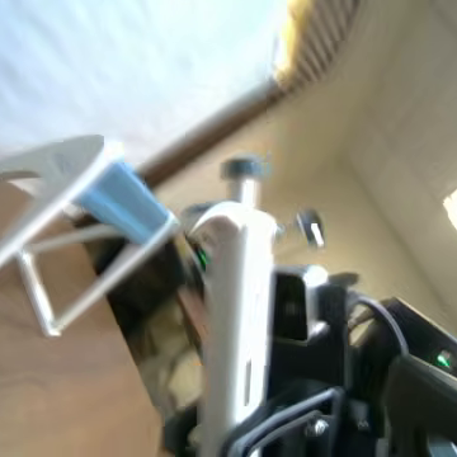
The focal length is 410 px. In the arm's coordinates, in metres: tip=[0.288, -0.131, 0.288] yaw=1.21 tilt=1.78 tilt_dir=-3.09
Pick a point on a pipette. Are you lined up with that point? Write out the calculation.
Pipette: pixel (236, 319)
Where the gripper would land if it went straight down: left of the picture
Offset right in the picture ≈ 0.015 m
Offset up in the picture ≈ 0.096 m
Picture right, in the arm's axes = (cos(yaw), sin(yaw)) = (cos(1.21), sin(1.21)) = (0.353, 0.936)
Picture up, in the arm's axes = (-sin(yaw), cos(yaw)) = (-0.936, 0.353)
Move = offset right × picture right + offset up × picture up = 0.015 × (0.353, 0.936) + 0.096 × (-0.936, 0.353) = (-0.085, 0.048) m
Target = tip + move = (0.288, -0.131) + (-0.085, 0.048) = (0.203, -0.083) m
Length of the move = √((-0.085)² + 0.048²) = 0.098 m
Lined up (within 0.02 m)? 0.098 ≥ 0.02, so no
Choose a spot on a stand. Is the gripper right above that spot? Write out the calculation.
Stand: pixel (34, 229)
Where the gripper would land if it went straight down: left of the picture
Offset right in the picture ≈ -0.106 m (as if seen from straight overhead; perspective puts the point's pixel right of the landing spot)
Offset up in the picture ≈ 0.310 m
Picture right, in the arm's axes = (cos(yaw), sin(yaw)) = (cos(1.21), sin(1.21)) = (0.353, 0.936)
Picture up, in the arm's axes = (-sin(yaw), cos(yaw)) = (-0.936, 0.353)
Move = offset right × picture right + offset up × picture up = -0.106 × (0.353, 0.936) + 0.310 × (-0.936, 0.353) = (-0.328, 0.010) m
Target = tip + move = (0.288, -0.131) + (-0.328, 0.010) = (-0.040, -0.121) m
Length of the move = √((-0.328)² + 0.010²) = 0.328 m
Lined up (within 0.02 m)? 0.328 ≥ 0.02, so no
